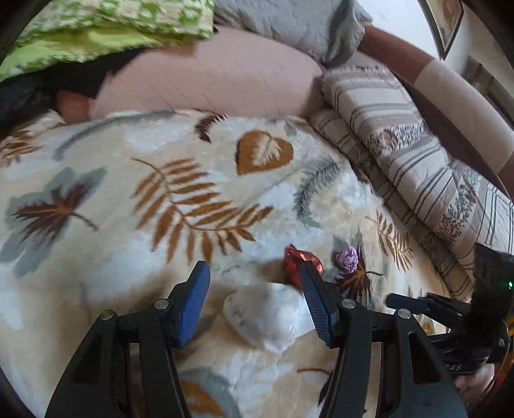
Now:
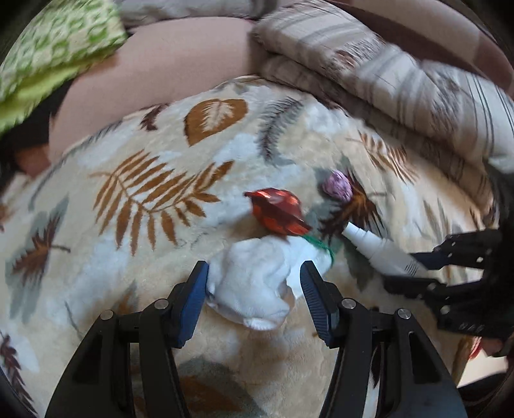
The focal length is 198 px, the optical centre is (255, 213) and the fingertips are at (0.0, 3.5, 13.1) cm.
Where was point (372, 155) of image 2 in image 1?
[381, 237]
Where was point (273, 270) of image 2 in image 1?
[291, 311]
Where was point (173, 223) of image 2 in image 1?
[212, 247]
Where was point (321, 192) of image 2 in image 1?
[333, 259]
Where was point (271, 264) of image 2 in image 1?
[291, 307]
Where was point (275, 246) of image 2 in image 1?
[294, 295]
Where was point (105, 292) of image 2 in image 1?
[130, 289]
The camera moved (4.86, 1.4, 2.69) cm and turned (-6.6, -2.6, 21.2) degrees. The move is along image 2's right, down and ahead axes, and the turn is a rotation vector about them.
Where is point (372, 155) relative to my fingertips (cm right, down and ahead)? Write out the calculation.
Same point in image 1: (381, 237)
Lens distortion: too large to triangulate
Depth by eye ≈ 26.8 cm
Right of the camera ≈ 18.7 cm
Down from the camera ≈ -9.4 cm
From the fingertips = (right, down, depth) - fingertips = (18.7, -9.4, 26.8) - (0.0, 3.5, 13.1) = (18.7, -12.9, 13.7) cm
Between the fingers? no
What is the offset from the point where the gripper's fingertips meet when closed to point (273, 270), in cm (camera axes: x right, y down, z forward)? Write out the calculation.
Same point in image 1: (291, 311)
Lens distortion: too large to triangulate
Depth by eye ≈ 11.4 cm
Right of the camera = (x - centre x) * depth / focal length = (273 - 255) * 11.4 / 198 = 1.0 cm
Down from the camera = (y - centre y) * depth / focal length = (270 - 213) * 11.4 / 198 = 3.3 cm
From the fingertips = (right, down, depth) - fingertips = (1.0, 3.3, 11.4) - (0.0, 3.5, 13.1) = (1.0, -0.2, -1.7) cm
Between the fingers? yes
